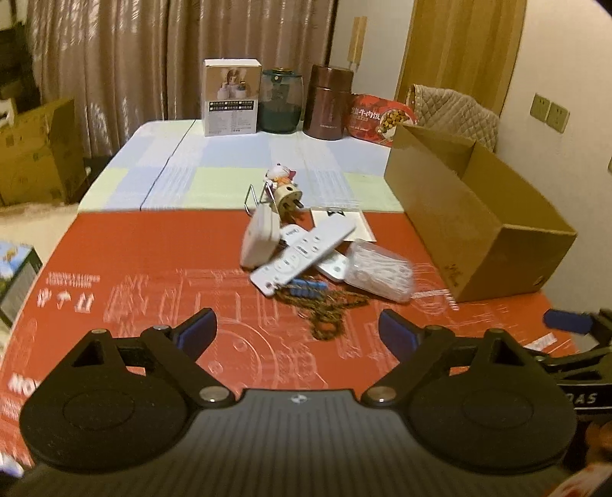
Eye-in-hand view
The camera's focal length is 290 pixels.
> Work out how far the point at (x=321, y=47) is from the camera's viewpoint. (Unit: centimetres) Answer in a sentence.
Measured from the camera, the point at (x=321, y=47) is 128.5 cm away.
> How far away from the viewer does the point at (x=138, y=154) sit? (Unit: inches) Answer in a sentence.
The depth of the point at (x=138, y=154) is 21.5 in.
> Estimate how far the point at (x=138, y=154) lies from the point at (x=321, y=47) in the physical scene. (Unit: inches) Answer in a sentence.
The distance from the point at (x=321, y=47) to the point at (x=138, y=154) is 48.5 in.
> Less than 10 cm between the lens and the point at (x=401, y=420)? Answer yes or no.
Yes.
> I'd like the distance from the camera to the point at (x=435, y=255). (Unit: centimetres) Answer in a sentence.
Seen from the camera, the point at (x=435, y=255) lies at a depth of 38.7 cm.
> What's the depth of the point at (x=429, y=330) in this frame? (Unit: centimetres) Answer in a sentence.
From the viewpoint of this photo, the point at (x=429, y=330) is 9.5 cm away.
